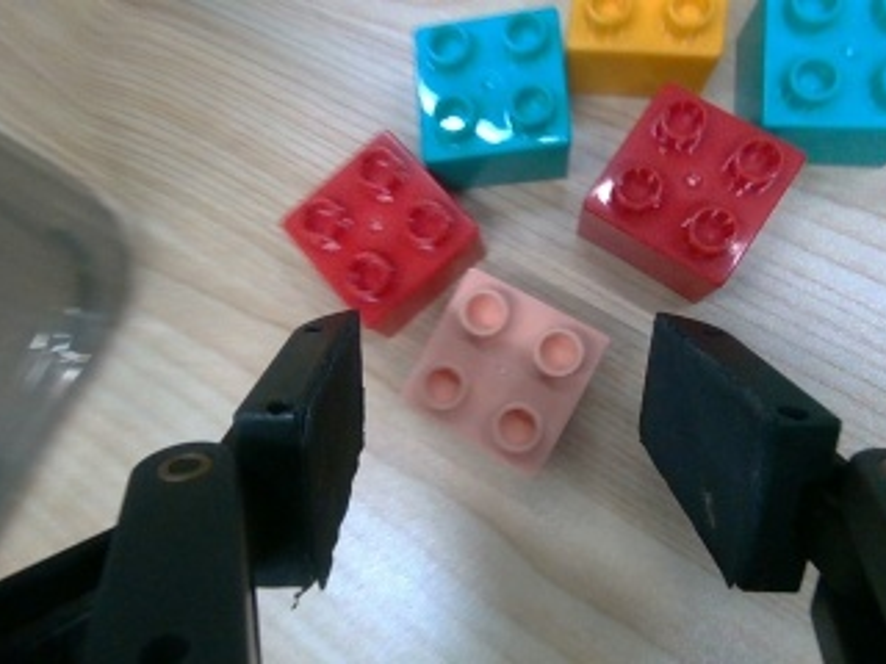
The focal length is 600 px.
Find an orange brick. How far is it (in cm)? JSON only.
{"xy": [649, 34], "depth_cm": 12.4}
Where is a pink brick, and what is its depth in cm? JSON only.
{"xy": [505, 366], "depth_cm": 11.8}
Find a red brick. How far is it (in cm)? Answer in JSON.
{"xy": [380, 233], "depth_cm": 12.7}
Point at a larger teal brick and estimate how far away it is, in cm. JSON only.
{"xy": [845, 76], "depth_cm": 11.7}
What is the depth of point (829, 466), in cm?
6.9
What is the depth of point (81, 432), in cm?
15.2
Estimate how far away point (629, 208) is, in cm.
11.7
